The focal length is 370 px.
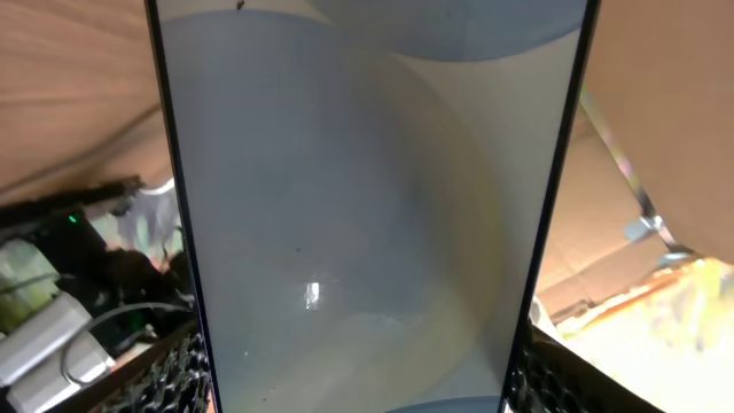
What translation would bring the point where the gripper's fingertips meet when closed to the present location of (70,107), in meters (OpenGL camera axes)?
(-0.267, 0.124, -0.237)

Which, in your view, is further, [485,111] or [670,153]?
[670,153]

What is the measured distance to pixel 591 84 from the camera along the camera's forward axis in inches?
29.53

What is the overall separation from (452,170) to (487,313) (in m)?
0.04

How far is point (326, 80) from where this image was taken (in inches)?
2.63

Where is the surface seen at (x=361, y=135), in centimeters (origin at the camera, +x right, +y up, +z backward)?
(-0.1, 1.4, -7.1)

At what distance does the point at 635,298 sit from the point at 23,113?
1.18 metres

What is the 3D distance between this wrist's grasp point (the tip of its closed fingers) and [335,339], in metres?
0.01

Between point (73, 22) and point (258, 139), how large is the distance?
0.931 feet

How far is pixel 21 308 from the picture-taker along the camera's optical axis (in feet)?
1.51

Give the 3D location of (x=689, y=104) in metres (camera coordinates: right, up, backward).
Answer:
(0.453, 0.144, -0.520)

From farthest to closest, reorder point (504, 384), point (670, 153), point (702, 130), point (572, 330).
point (572, 330) → point (670, 153) → point (702, 130) → point (504, 384)

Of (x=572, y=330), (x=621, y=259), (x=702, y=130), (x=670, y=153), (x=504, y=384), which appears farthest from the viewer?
(x=572, y=330)

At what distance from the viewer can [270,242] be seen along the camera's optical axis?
7.6 centimetres

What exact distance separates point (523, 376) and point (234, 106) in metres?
0.09

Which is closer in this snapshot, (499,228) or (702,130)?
(499,228)

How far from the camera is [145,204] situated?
786 millimetres

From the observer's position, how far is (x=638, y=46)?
0.55 m

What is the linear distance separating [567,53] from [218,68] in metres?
0.06

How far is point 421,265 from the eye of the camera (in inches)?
3.20

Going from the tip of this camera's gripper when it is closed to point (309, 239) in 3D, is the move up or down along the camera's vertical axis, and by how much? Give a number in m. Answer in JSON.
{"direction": "up", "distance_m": 0.027}

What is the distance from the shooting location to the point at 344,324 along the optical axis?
0.278 feet

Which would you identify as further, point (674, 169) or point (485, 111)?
point (674, 169)

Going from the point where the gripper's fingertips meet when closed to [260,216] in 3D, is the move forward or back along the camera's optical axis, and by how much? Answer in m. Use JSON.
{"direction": "back", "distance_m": 0.021}

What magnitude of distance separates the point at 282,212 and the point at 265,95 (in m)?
0.02

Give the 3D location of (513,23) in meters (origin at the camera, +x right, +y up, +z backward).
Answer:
(0.025, 0.032, -0.064)

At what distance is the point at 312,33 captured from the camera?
0.06 meters
